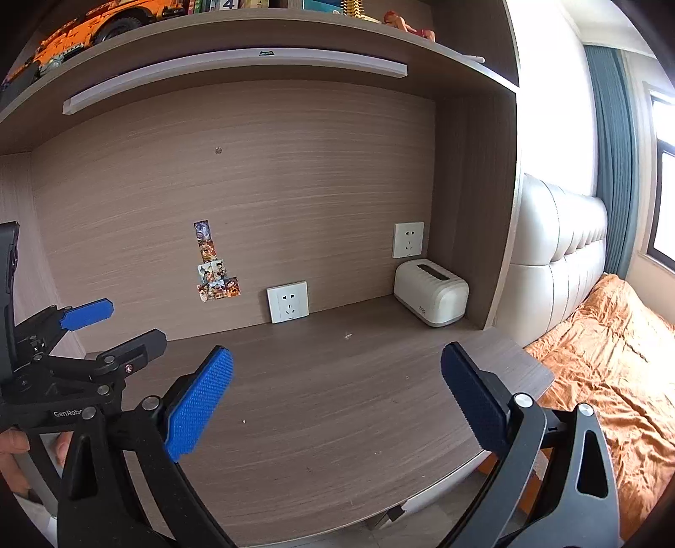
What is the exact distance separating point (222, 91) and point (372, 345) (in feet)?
1.791

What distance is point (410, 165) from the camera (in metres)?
0.528

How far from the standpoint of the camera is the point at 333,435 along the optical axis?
0.307m

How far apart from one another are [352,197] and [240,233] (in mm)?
233

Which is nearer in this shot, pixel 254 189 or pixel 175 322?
pixel 254 189

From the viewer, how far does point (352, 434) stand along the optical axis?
308 mm

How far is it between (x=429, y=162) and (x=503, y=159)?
0.201 m

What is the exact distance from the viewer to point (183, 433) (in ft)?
0.209

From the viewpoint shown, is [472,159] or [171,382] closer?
[171,382]

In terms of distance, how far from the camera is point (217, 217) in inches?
16.70

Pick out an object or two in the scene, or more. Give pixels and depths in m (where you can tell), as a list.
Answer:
- bare brown worktop (338, 401): 0.364 m
- wall socket (288, 302): 0.540 m
- cream tissue box (430, 291): 0.504 m
- tinier white fleck (244, 420): 0.322 m
- small pale scrap (348, 335): 0.510 m
- orange bedspread (612, 371)

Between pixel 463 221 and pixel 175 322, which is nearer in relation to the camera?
pixel 175 322

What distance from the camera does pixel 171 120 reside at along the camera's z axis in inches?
12.44

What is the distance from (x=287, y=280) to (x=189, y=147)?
1.079 feet

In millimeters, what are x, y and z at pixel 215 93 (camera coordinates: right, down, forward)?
(-209, -316, 327)

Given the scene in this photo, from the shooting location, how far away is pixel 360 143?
467 mm

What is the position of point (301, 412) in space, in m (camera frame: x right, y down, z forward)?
(-0.053, 0.200, 0.344)

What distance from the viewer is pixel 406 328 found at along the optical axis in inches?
20.71
